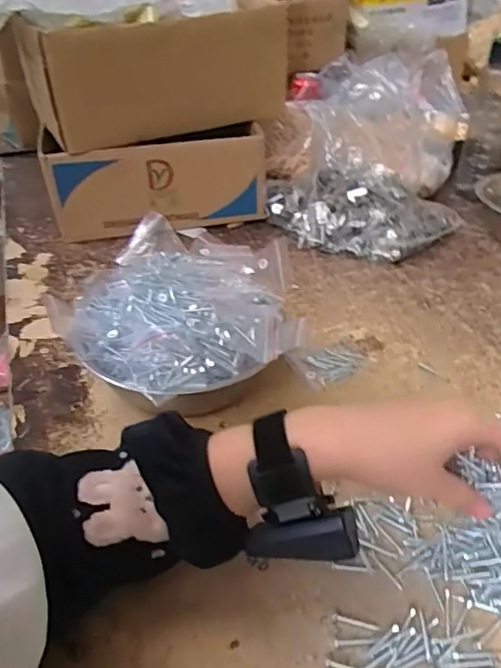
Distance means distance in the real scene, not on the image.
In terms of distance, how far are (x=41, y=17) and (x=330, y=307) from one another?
19.41 inches

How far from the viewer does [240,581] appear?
0.41m

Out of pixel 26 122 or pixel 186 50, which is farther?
pixel 26 122

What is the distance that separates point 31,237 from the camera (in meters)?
0.87

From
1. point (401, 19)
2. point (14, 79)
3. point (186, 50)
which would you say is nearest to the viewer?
point (186, 50)

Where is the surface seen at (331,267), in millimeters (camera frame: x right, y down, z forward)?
(114, -94, 802)

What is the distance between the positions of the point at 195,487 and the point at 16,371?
351 millimetres

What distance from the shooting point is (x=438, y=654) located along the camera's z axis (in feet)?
1.18

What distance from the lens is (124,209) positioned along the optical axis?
853mm

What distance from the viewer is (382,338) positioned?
65.2 centimetres

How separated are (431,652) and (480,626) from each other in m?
0.04

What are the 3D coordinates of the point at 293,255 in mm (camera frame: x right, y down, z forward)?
(63, -116, 842)

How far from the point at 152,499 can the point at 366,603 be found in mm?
174

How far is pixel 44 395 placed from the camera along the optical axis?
0.57 m

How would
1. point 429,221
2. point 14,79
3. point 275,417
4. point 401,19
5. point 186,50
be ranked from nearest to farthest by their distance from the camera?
point 275,417 → point 186,50 → point 429,221 → point 14,79 → point 401,19

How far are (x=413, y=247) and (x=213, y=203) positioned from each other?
0.30m

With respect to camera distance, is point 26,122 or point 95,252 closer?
point 95,252

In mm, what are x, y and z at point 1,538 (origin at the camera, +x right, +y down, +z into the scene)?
(-137, 112, 307)

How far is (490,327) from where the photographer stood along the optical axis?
0.68 m

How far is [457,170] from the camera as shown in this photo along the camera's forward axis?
105.9 cm

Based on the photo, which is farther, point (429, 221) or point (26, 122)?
point (26, 122)

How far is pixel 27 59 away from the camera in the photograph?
79.8 centimetres

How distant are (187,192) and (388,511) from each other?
0.57 m
